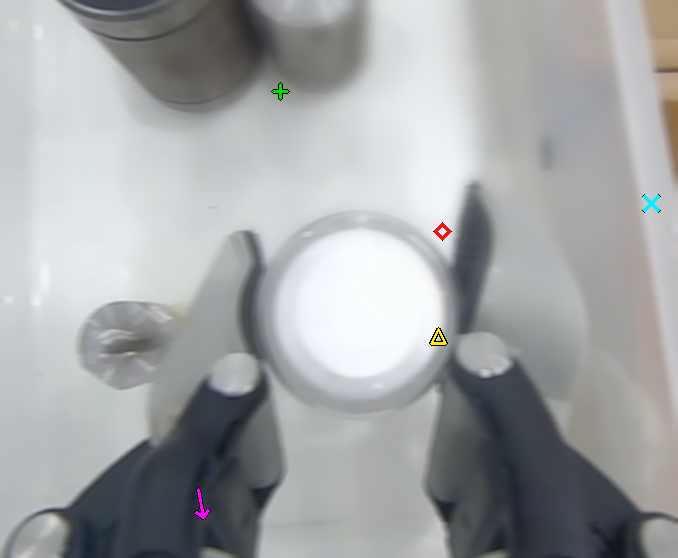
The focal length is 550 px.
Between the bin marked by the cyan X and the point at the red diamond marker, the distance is 4 inches.
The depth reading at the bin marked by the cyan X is 4 inches.
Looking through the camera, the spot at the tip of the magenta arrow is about 3 inches away.
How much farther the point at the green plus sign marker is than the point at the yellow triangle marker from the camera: 4 inches.
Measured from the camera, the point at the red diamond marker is 8 inches away.
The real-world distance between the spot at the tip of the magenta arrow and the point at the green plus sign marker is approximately 7 inches.
